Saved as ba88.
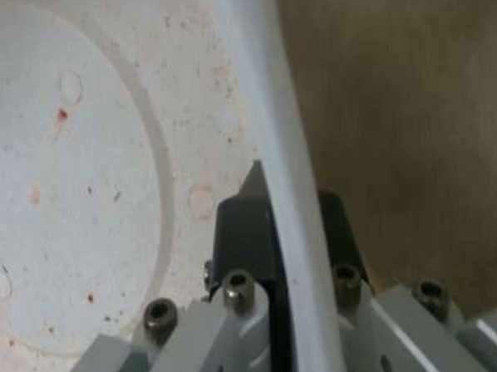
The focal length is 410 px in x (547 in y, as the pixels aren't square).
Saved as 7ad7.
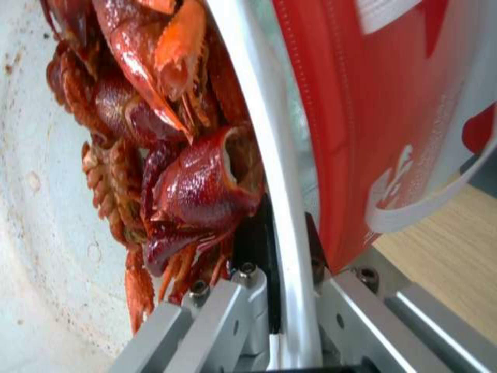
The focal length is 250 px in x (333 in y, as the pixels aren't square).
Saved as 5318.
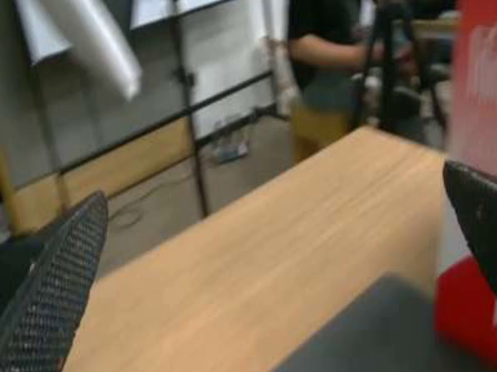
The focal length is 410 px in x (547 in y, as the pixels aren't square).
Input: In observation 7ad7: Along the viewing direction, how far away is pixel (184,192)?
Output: 97 mm.
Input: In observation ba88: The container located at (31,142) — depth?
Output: 156 mm.
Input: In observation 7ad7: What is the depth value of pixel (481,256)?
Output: 372 mm.
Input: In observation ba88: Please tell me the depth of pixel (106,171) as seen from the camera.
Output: 153 mm.
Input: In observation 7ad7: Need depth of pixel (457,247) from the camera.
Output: 402 mm.
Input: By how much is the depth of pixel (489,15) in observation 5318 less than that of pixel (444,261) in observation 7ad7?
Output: 153 mm.
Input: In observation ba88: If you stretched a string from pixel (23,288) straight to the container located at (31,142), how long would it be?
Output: 46 mm.
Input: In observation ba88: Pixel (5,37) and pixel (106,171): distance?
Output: 55 mm.
